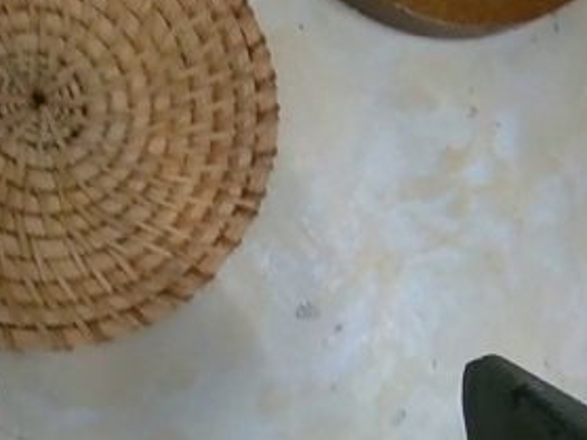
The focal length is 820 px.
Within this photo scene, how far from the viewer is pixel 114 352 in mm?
188

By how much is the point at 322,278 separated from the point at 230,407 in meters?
0.04

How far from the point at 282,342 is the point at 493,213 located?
66mm

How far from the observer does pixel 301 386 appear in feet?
0.67

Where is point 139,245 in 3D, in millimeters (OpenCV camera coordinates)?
(-35, 6, 185)

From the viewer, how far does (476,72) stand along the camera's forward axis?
0.22 metres

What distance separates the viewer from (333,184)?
0.21 m

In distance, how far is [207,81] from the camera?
190 millimetres

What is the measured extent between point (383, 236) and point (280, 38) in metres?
0.06

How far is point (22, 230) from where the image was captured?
0.578 feet

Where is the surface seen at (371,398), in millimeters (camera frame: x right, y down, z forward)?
(20, 46, 210)

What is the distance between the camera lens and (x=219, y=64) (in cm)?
19.1

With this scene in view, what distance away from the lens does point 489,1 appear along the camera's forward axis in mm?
208

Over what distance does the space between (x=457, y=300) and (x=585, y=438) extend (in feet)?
0.38

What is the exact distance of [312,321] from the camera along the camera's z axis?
204 mm

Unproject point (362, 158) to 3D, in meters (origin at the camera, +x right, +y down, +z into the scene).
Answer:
(0.017, -0.015, 0.209)

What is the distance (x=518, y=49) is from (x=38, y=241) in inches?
5.22

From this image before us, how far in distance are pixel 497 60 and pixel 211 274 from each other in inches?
3.73

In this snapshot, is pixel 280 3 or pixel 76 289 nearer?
pixel 76 289
